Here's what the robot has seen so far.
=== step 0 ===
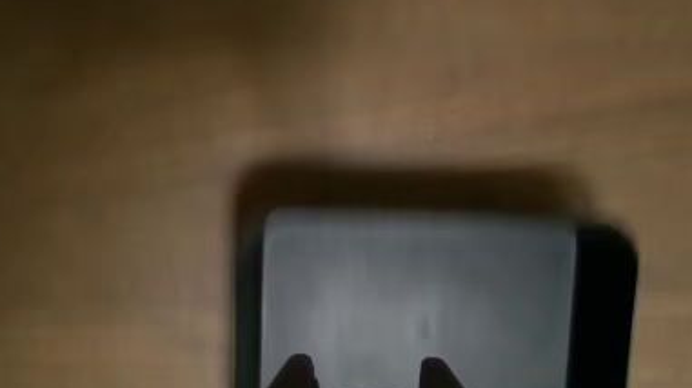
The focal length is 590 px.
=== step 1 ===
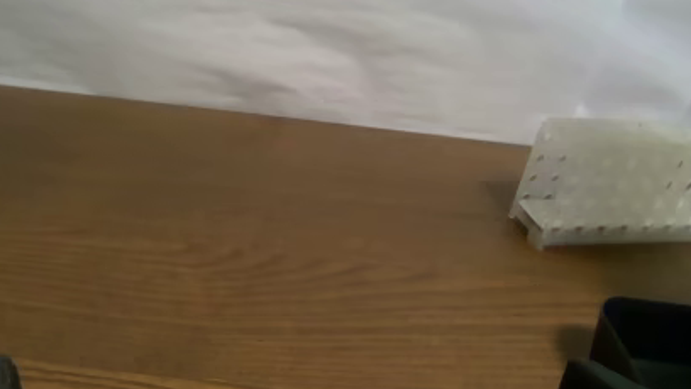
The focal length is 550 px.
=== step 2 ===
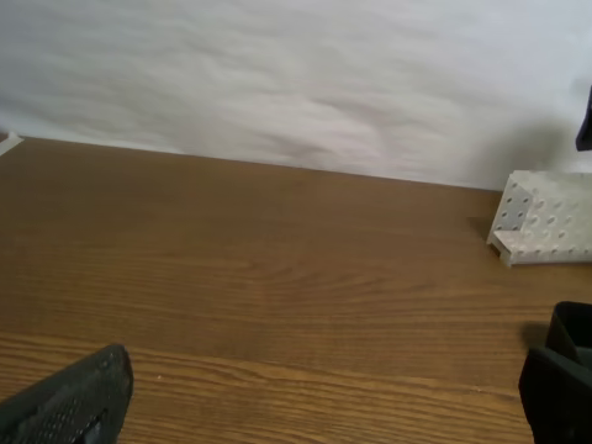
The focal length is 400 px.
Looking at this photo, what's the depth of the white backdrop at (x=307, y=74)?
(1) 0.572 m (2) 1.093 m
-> 1
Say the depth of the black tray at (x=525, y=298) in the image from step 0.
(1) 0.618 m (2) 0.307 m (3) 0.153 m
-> 2
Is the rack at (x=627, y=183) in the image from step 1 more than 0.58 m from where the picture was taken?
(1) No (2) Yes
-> 1
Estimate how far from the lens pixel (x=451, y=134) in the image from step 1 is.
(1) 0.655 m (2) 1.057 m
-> 1
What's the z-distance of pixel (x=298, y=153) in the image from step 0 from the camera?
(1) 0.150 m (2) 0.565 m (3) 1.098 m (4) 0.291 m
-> 4
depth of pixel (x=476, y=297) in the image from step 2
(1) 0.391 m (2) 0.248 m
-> 1
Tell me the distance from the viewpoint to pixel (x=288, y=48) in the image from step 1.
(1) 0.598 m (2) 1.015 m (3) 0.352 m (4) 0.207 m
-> 1
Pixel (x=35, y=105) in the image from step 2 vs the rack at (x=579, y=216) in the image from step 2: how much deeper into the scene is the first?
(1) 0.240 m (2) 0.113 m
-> 1
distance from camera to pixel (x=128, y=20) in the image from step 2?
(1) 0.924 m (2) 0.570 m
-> 2
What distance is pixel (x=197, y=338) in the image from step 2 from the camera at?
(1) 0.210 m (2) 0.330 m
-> 2
